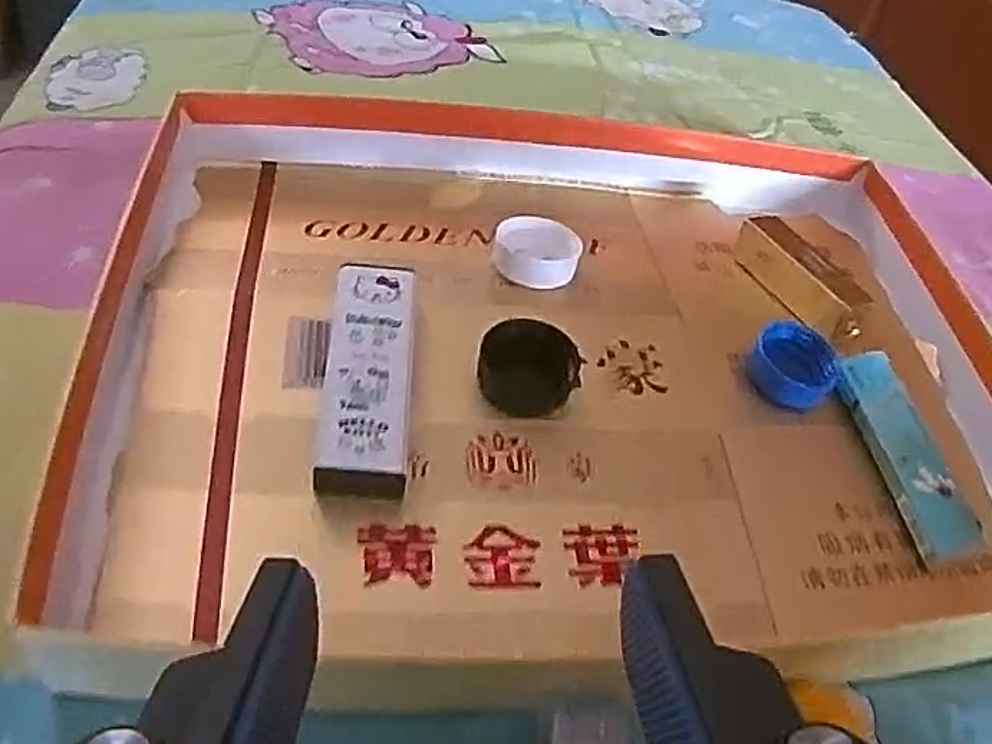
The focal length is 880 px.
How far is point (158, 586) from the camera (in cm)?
20.5
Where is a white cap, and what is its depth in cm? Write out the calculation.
Position in the image: (539, 250)
Opposite edges: (491, 240), (578, 264)
Span in the image = √((578 - 491)² + (264 - 240)²) = 90 px
Actual span ≈ 3.1 cm
Distance = focal length × actual span / span in the image = 880 × 3.1 / 90 = 30.3 cm
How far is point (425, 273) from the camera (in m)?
0.300
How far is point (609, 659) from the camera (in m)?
0.177
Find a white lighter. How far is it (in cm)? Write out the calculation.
Position in the image: (363, 377)
Opposite edges: (321, 378), (412, 383)
Span in the image = √((412 - 321)² + (383 - 378)²) = 91 px
Actual span ≈ 2.6 cm
Distance = focal length × actual span / span in the image = 880 × 2.6 / 91 = 25.1 cm
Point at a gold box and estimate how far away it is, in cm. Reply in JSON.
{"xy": [808, 269], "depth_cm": 30.9}
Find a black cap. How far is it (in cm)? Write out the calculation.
Position in the image: (524, 365)
Opposite edges: (475, 368), (582, 368)
Span in the image = 582 - 475 = 107 px
Actual span ≈ 3.2 cm
Distance = focal length × actual span / span in the image = 880 × 3.2 / 107 = 26.3 cm
